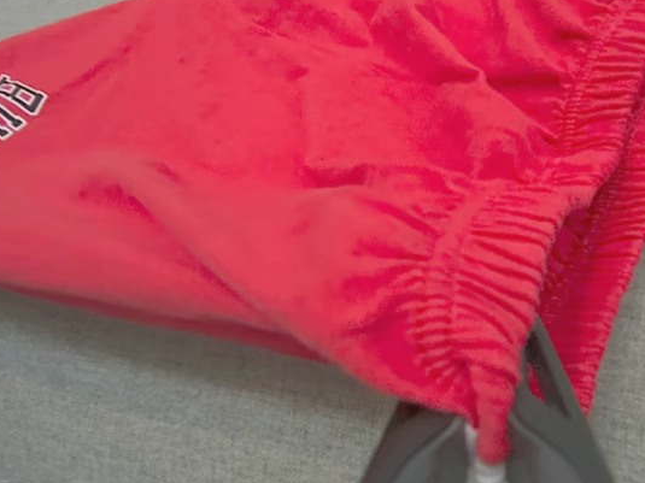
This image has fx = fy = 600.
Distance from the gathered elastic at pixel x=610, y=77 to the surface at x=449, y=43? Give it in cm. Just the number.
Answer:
5.1
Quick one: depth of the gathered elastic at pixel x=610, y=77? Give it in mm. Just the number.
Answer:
137
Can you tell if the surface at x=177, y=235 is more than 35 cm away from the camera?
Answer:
No
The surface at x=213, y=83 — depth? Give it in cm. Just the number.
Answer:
21.7
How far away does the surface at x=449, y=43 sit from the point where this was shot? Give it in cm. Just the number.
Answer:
17.3
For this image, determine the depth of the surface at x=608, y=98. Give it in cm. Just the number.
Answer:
13.6
